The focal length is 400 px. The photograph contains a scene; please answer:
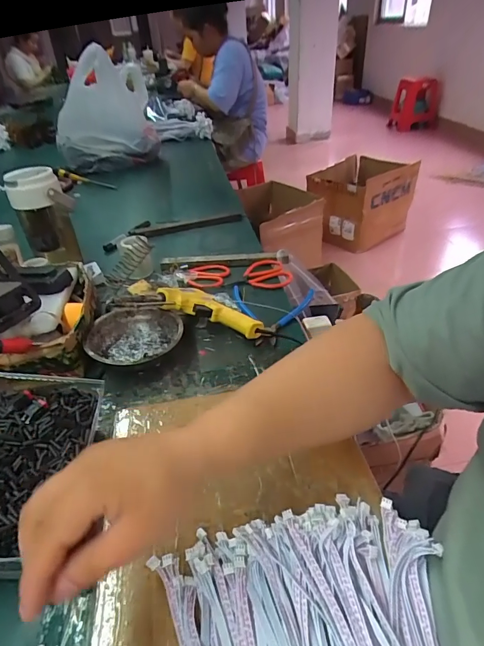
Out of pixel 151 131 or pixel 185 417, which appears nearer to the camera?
pixel 185 417

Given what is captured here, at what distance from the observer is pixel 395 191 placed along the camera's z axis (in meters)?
2.04

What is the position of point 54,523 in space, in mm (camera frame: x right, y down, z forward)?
(-108, 115, 229)

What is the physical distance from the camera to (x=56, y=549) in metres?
0.22

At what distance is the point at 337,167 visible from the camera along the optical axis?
89.06 inches

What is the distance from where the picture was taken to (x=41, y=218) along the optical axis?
26.32 inches

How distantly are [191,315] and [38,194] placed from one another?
323 millimetres

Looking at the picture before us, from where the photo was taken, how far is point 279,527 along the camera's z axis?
338mm

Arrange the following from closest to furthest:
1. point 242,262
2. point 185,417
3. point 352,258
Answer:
1. point 185,417
2. point 242,262
3. point 352,258

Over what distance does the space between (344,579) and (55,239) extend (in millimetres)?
646

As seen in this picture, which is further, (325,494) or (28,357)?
(28,357)

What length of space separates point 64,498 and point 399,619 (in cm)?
25.2

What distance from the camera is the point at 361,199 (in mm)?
2077

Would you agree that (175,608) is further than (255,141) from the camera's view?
No

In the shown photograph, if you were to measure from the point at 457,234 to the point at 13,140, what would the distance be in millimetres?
2321

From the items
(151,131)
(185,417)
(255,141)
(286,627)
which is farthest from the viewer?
(255,141)

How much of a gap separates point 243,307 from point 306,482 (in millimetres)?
282

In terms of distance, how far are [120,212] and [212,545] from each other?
3.349ft

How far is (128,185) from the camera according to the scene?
1132mm

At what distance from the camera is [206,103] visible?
181.5 cm

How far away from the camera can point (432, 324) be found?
0.32m

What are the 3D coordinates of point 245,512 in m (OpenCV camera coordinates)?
(0.004, 0.179, 0.375)

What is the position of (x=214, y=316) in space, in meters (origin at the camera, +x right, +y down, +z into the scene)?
(-0.039, -0.009, 0.567)
